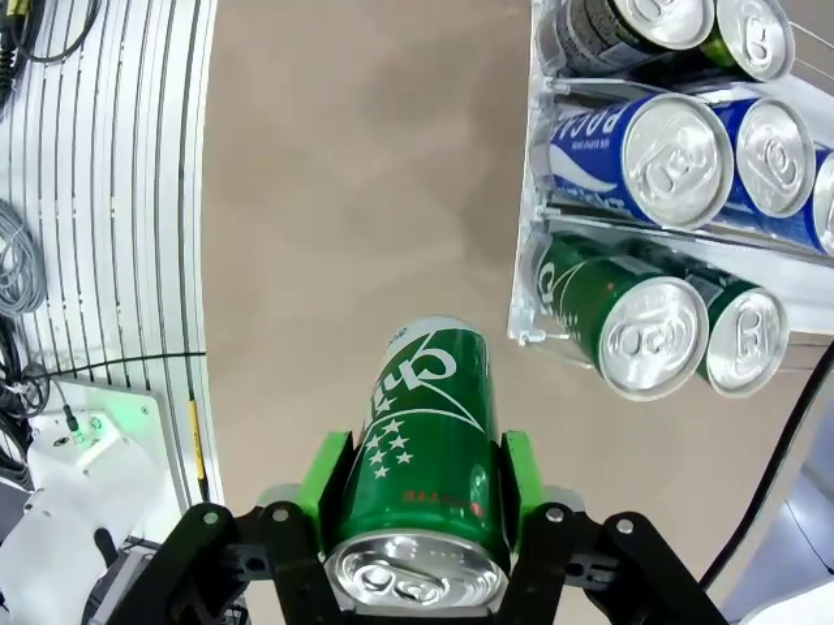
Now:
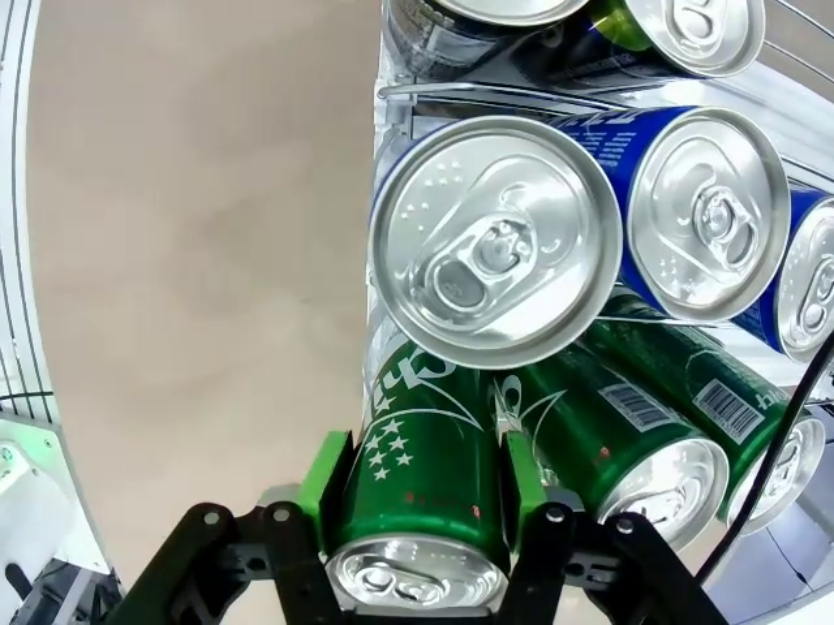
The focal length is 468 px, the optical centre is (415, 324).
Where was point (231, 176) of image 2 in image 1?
[410, 141]
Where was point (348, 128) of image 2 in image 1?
[504, 111]
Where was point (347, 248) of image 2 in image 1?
[501, 202]
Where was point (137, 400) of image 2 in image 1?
[296, 335]
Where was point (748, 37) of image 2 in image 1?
[785, 58]
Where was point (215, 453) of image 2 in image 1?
[365, 384]
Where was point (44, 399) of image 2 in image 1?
[146, 365]
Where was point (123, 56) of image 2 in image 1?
[309, 37]
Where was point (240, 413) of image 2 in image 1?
hidden
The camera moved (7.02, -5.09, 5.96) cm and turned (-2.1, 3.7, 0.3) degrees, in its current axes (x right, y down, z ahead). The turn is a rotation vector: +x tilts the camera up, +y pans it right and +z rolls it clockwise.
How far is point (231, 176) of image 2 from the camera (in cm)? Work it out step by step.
Match in image 1: (410, 141)
Lens distortion: too large to triangulate
Depth by eye ≈ 21.4 cm
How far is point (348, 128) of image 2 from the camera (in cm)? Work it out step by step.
Match in image 1: (504, 111)
Lens distortion: too large to triangulate
Depth by eye ≈ 21.0 cm
